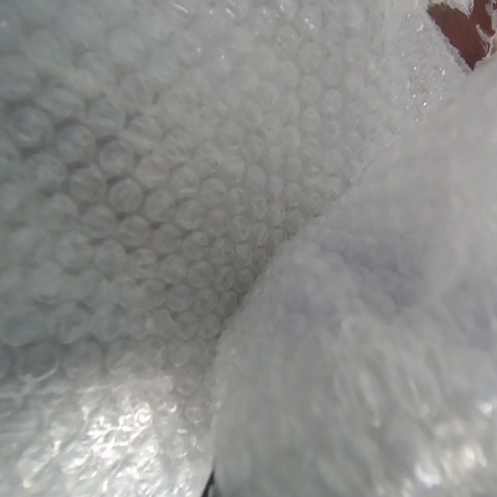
the bubble wrap seen at (82, 123) ahead of fingertips along the approach axis (centimetres) ... 3.8
the bubble wrap seen at (82, 123) left/right from fingers (centimetres; positive means right) ... -5.6
